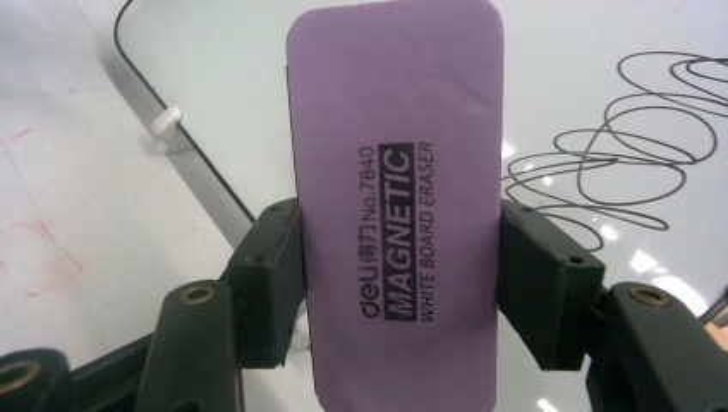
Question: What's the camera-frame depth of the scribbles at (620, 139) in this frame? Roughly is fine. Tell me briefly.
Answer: Somewhere near 17cm.

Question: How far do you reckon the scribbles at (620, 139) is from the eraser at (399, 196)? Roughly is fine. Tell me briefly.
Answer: Around 14cm, point to point.

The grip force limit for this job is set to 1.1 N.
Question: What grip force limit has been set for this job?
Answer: 1.1 N

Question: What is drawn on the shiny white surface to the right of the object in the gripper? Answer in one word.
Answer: Scribbles

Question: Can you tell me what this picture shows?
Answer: A dark gripper holds a purple magnetic whiteboard eraser in front of a white board with looping dark scribbles on it.

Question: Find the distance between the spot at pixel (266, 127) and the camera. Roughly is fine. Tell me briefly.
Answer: Maybe 23cm.

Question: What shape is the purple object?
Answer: Rectangular with rounded corners

